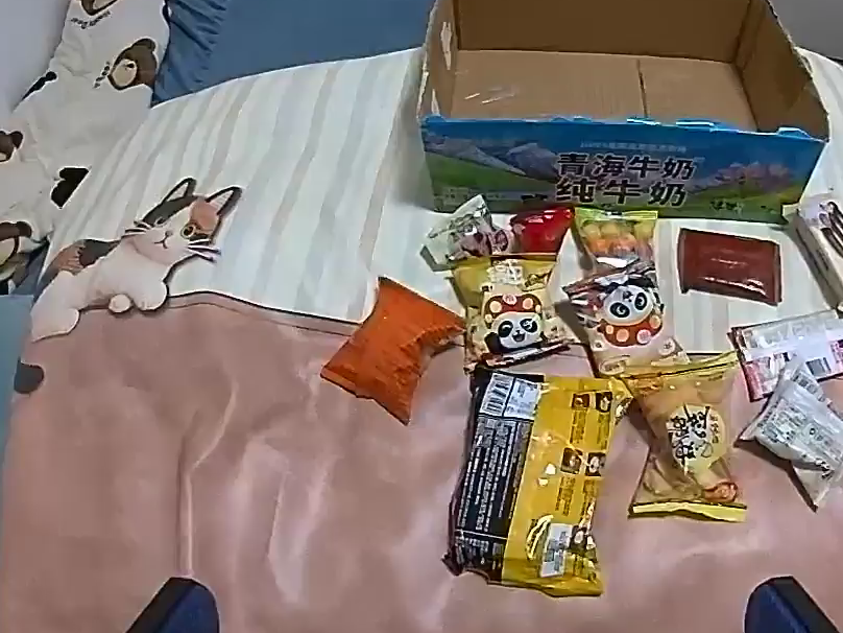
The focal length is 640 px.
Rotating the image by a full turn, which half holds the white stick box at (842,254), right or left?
Right
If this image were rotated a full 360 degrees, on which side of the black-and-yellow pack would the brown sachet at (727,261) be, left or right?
Right
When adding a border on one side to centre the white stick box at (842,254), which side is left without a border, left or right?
Left
